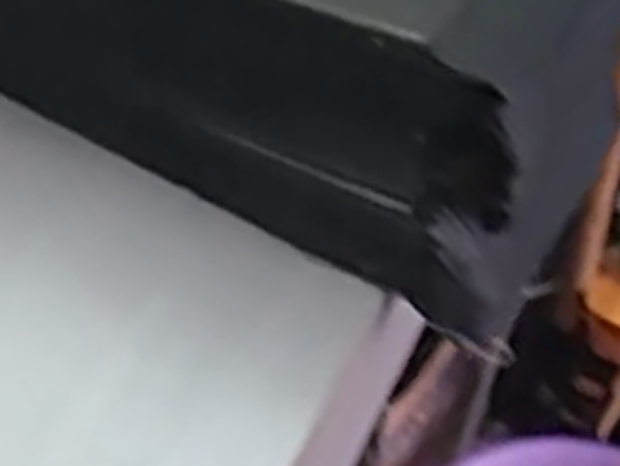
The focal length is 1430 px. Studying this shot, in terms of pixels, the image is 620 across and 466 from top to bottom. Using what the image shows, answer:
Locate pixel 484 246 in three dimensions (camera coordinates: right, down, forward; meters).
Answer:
(0.067, 0.005, 0.559)

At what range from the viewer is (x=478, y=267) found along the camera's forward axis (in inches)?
22.26

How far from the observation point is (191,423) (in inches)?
21.44

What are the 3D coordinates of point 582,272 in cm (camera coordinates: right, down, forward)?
(18.2, 2.6, 96.5)

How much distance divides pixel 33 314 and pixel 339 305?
124 mm

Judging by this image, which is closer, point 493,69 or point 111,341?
point 493,69

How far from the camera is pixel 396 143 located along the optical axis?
0.537 m

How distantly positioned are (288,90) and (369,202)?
0.185ft

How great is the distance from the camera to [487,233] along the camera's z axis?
55.5 cm

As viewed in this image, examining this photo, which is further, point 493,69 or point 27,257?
point 27,257

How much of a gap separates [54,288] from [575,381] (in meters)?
0.545

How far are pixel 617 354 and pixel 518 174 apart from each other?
49.1cm

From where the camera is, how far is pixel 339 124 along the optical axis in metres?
0.542

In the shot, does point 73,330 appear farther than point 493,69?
Yes

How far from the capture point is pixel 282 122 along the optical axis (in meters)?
0.552

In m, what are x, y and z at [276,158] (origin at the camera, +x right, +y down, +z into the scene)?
(-0.013, -0.029, 0.565)

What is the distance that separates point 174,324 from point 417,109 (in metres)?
0.133

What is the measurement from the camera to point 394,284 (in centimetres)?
58.0

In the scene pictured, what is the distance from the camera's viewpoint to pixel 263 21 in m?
0.521

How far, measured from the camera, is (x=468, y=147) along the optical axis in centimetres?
52.3
